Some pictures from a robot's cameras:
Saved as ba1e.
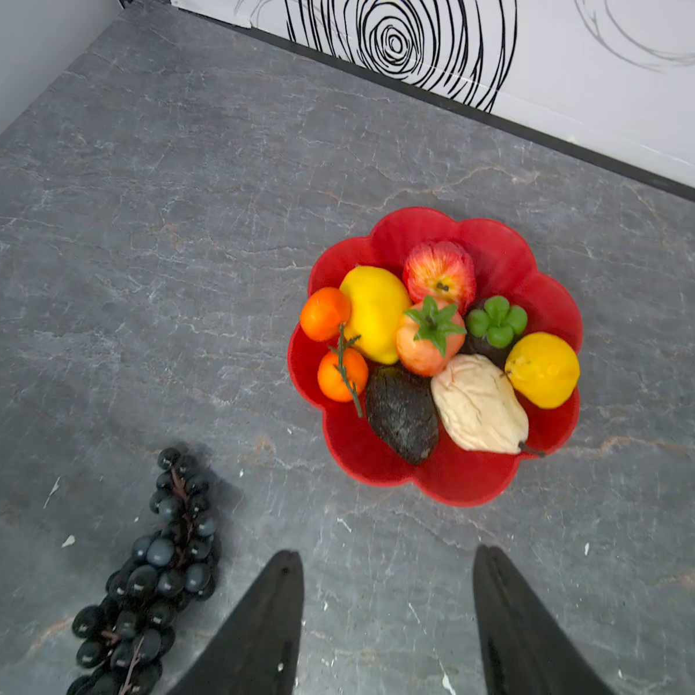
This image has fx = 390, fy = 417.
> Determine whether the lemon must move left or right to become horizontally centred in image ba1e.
left
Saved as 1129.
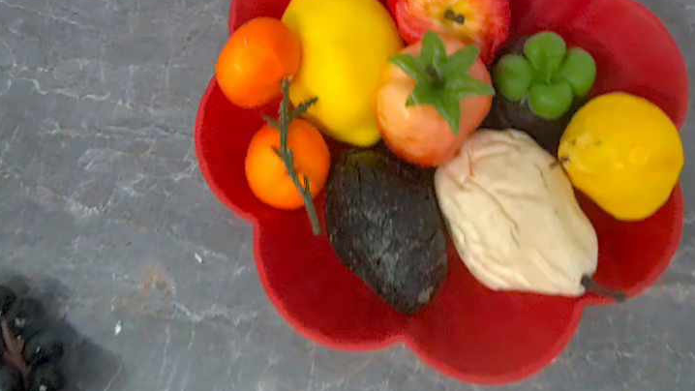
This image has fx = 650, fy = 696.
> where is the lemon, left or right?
right
